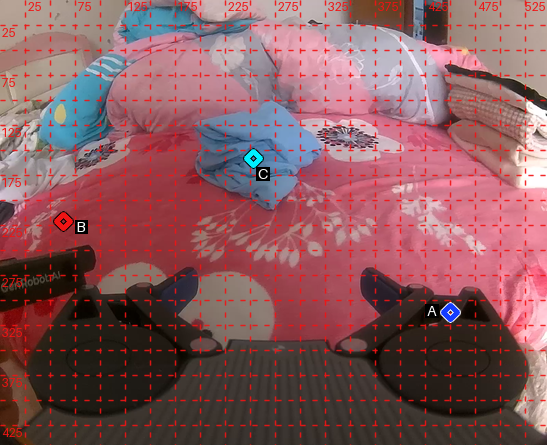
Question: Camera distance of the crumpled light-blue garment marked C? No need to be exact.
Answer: 352 mm

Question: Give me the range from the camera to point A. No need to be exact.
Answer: 63 mm

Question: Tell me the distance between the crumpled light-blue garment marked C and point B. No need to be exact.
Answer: 319 mm

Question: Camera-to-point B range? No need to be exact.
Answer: 294 mm

